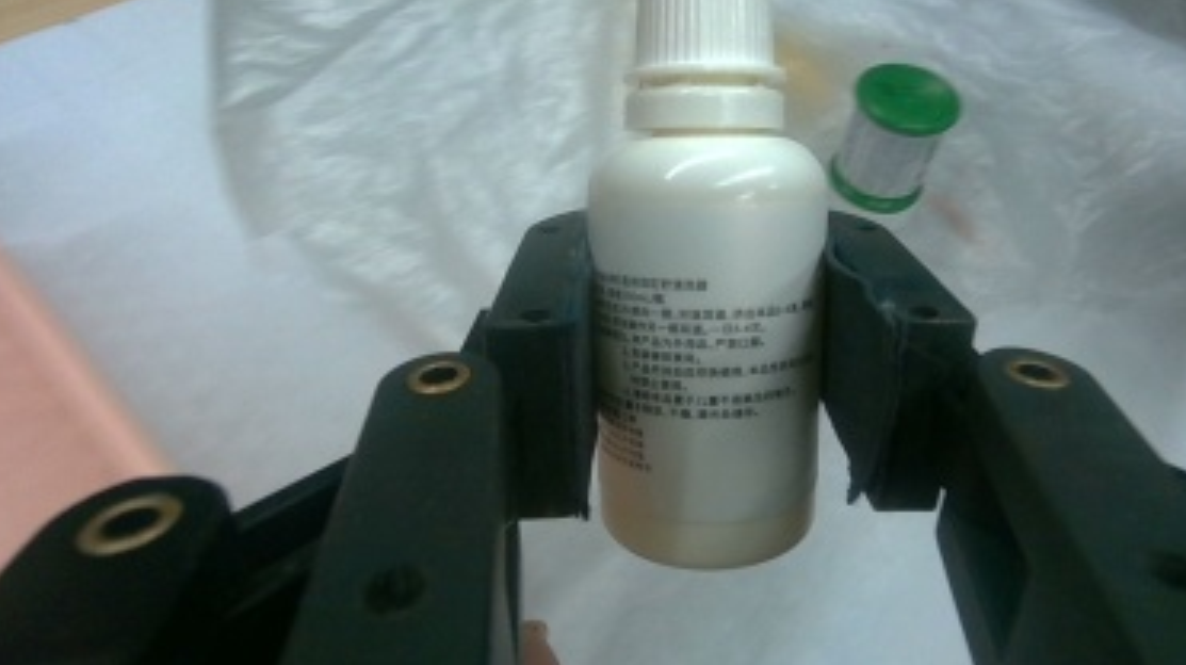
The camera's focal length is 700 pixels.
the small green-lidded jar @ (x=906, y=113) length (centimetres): 5
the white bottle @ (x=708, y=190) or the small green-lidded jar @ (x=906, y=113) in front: white bottle
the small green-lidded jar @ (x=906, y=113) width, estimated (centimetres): 3
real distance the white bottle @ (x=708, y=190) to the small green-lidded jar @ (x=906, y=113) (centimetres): 20
